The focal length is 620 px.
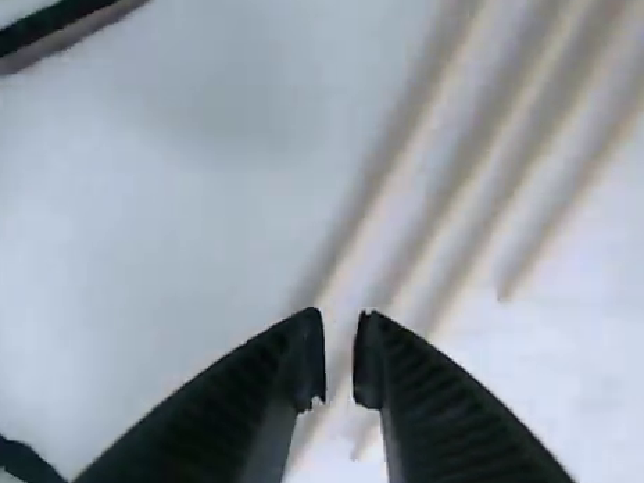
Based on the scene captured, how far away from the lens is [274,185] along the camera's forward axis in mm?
147

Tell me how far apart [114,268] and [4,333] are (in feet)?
0.13

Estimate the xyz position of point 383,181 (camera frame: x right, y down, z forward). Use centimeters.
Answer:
(1.4, -1.4, 14.5)

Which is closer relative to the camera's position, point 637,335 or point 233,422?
point 233,422

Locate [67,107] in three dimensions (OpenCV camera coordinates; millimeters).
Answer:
(-57, -30, 143)

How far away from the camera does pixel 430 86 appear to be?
13.6cm

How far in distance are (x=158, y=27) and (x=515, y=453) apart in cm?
10.7

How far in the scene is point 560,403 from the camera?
171mm

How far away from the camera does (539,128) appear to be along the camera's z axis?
0.452 ft

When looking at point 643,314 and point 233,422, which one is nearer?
point 233,422

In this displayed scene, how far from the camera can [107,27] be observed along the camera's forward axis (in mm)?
135

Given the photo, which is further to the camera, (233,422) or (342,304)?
(342,304)

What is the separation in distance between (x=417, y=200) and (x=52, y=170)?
0.282ft

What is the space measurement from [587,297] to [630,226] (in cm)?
2.1

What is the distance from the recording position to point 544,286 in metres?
0.15

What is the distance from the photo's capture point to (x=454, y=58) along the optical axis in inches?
5.23

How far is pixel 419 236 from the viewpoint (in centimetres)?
15.1

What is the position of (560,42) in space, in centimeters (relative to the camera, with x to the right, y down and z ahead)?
(5.0, -4.2, 13.0)

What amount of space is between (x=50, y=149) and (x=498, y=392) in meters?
0.13

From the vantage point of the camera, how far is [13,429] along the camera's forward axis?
18.4cm

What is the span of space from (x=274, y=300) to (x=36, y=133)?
68mm
